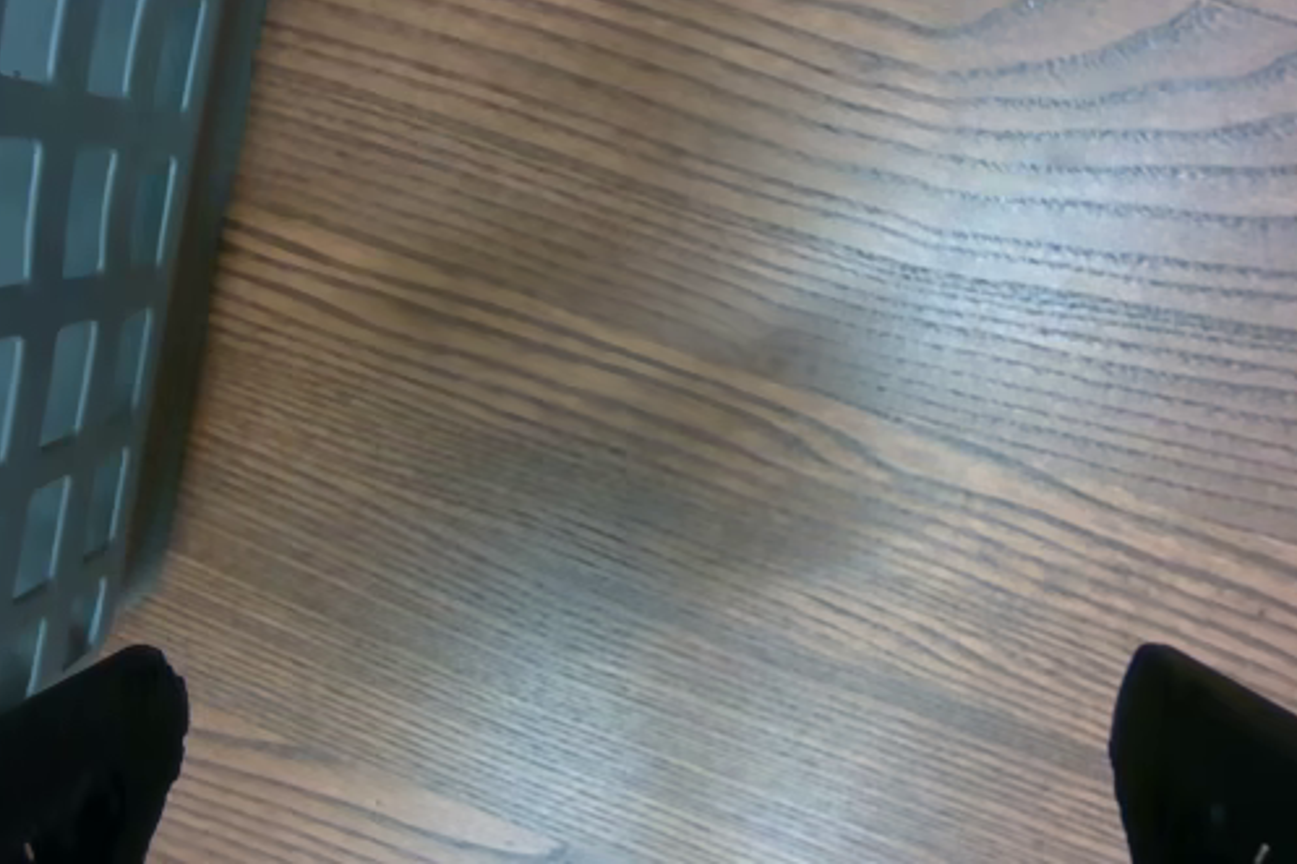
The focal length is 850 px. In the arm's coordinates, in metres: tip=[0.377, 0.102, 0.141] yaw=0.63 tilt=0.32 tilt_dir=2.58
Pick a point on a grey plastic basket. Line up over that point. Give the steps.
Grey plastic basket: pixel (3, 43)
Where the gripper would land: (692, 436)
Gap right in the picture: about -0.113 m
Gap up in the picture: about 0.083 m
Picture right, in the arm's axes = (cos(yaw), sin(yaw)) = (cos(0.63), sin(0.63)) = (0.808, 0.589)
Picture up, in the arm's axes = (-sin(yaw), cos(yaw)) = (-0.589, 0.808)
Move = gap right * picture right + gap up * picture up = -0.113 * (0.808, 0.589) + 0.083 * (-0.589, 0.808) = (-0.140, 0.001) m
New position = tip + move = (0.377, 0.102) + (-0.140, 0.001) = (0.237, 0.103) m
Length of the move = sqrt((-0.140)^2 + 0.001^2) = 0.140 m
Lined up already (within 0.02 m)? 0.140 >= 0.02, so no
